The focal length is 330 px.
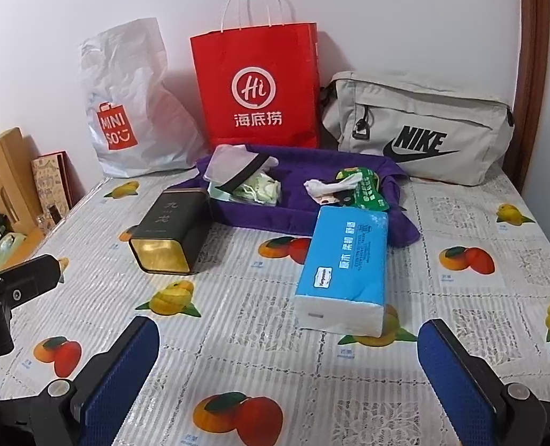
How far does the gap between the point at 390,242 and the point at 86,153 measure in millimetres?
895

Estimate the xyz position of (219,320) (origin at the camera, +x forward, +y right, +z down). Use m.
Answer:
(0.360, -0.064, 0.111)

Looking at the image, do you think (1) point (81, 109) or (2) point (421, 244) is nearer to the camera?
(2) point (421, 244)

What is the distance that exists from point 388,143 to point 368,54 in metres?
0.233

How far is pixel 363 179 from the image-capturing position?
1.648 feet

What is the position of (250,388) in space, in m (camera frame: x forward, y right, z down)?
(0.286, -0.025, 0.160)

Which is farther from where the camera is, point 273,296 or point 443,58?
point 443,58

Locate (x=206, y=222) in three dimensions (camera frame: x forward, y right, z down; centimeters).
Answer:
(48.0, -10.2, -0.1)

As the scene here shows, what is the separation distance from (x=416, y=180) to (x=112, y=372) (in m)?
0.596

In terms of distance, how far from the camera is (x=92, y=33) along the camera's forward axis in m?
0.656

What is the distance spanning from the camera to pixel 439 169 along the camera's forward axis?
546 mm

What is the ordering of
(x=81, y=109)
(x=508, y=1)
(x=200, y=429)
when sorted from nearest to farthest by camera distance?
(x=200, y=429), (x=508, y=1), (x=81, y=109)

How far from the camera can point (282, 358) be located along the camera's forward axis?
31.2 centimetres

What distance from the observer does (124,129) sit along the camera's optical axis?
1.916ft

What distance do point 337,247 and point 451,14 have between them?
1.975ft

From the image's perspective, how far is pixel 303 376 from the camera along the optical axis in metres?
0.292

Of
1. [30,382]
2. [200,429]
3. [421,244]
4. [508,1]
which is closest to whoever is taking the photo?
[200,429]

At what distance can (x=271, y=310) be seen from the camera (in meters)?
0.368

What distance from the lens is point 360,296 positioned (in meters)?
0.301

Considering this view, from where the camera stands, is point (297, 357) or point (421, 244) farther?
point (421, 244)

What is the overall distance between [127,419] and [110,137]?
1.791 feet

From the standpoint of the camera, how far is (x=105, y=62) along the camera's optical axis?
1.654 ft

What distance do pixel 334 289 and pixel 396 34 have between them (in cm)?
58.1
